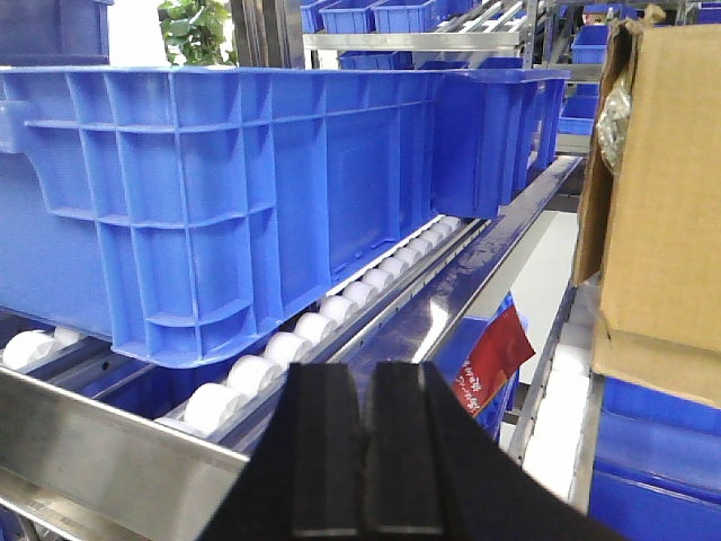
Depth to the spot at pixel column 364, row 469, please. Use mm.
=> About 80 mm from the camera.
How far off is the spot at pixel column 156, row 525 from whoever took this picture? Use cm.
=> 25.3 cm or so.
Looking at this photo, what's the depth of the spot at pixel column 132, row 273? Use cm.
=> Estimated at 31.3 cm.
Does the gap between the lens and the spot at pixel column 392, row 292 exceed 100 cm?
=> No.
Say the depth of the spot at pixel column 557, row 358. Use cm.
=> About 35.6 cm.
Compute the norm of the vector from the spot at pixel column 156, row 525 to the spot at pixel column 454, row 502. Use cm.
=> That's roughly 23.1 cm.
